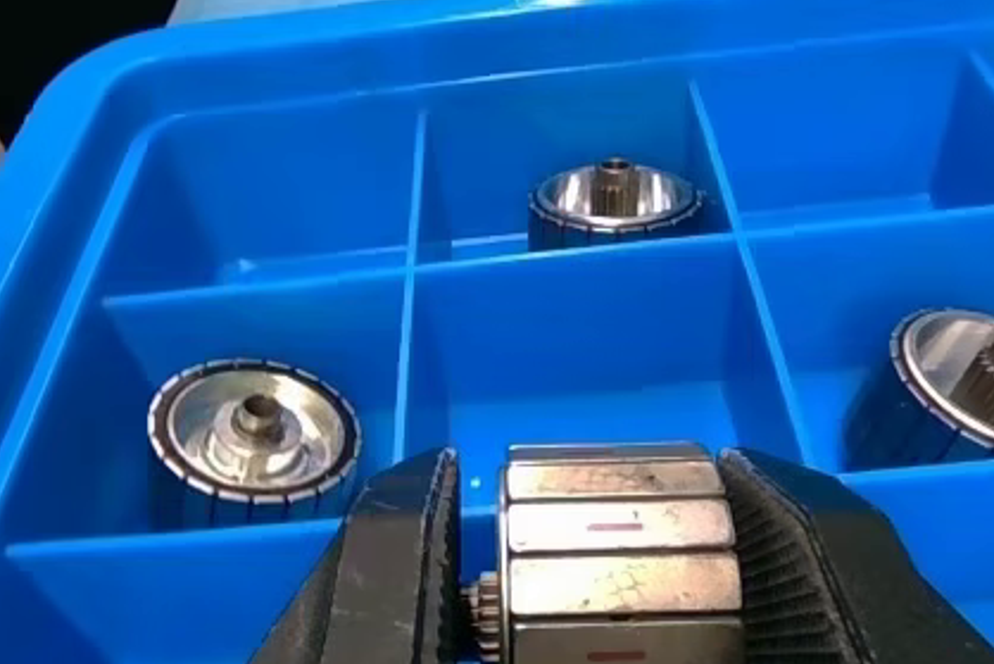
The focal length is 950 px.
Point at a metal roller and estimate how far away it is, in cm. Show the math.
Location: (255, 439)
Opposite edges: (152, 449), (361, 431)
Size in the image = √((361 − 152)² + (449 − 431)²) = 210 px
Physical size ≈ 3.1 cm
Distance = focal length × physical size / size in the image = 950 × 3.1 / 210 = 14.0 cm
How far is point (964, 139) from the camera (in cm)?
17.3
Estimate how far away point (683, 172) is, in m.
0.182
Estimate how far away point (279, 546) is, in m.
0.118
